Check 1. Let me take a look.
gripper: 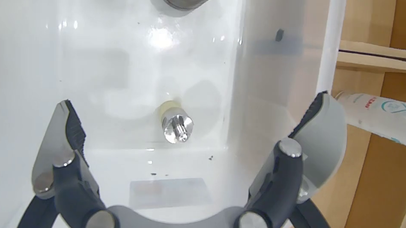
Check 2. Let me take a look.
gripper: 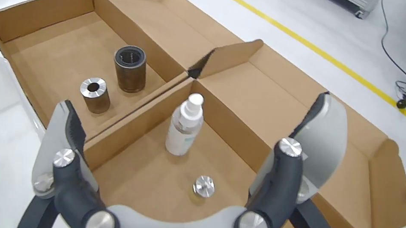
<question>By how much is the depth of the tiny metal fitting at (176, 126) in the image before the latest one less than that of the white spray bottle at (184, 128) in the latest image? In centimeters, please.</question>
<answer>8.5</answer>
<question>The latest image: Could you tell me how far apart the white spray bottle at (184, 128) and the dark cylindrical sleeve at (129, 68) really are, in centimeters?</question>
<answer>13.8</answer>
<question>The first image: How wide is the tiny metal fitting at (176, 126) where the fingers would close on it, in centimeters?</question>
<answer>2.5</answer>
